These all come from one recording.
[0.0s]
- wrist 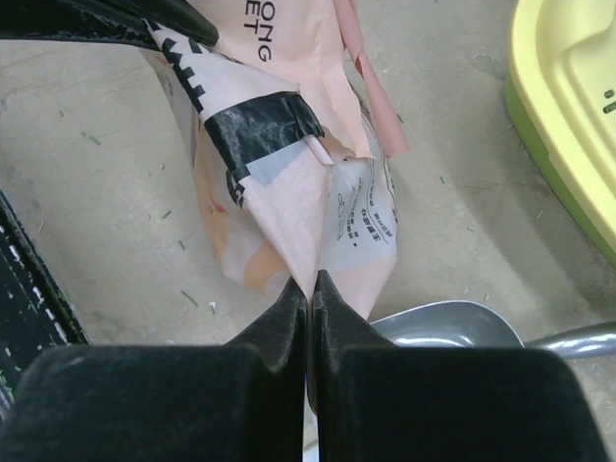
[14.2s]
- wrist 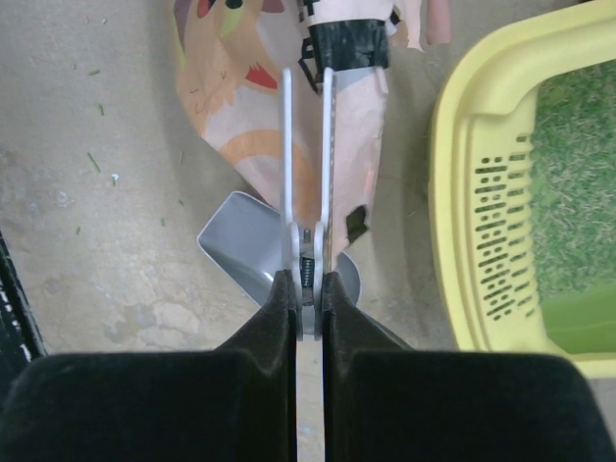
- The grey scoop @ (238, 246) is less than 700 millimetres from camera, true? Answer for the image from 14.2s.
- yes
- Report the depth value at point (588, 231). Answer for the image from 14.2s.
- 366 millimetres
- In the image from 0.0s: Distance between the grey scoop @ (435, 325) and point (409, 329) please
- 19 millimetres
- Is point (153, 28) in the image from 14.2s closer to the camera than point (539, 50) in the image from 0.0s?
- no
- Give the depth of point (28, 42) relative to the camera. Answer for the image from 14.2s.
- 281 millimetres
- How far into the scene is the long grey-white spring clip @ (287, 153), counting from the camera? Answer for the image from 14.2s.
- 144 millimetres
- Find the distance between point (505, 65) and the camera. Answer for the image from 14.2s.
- 235 millimetres
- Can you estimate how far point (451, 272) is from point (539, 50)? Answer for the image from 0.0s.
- 151 millimetres
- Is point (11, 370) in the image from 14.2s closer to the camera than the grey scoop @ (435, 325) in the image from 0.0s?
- no
